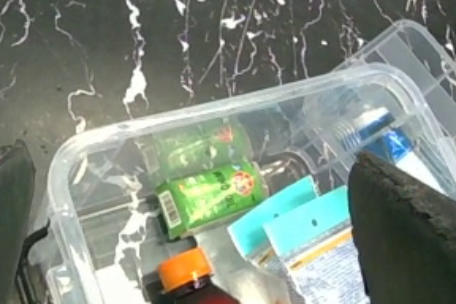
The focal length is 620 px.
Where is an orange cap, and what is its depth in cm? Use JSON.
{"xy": [186, 268], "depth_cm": 34.8}
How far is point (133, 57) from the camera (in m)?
0.438
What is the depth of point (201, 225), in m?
0.377
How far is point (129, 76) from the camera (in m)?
0.430
